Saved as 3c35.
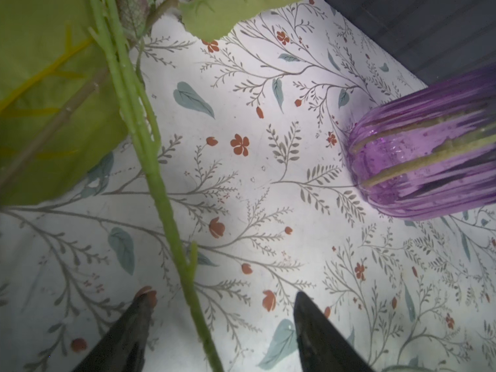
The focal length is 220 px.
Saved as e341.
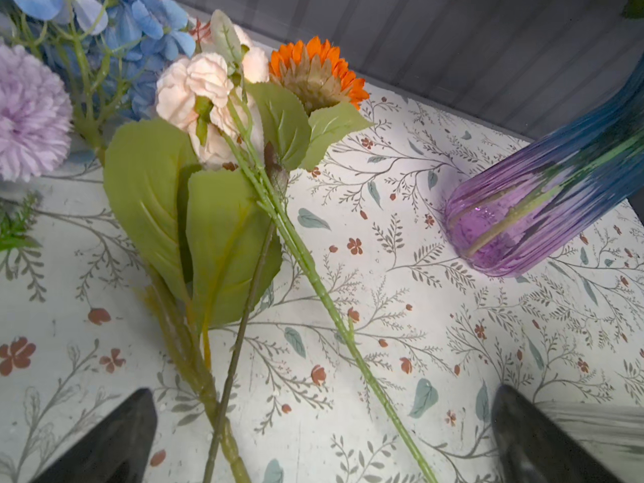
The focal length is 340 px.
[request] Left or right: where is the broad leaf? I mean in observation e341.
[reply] left
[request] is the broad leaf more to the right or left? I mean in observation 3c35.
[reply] left
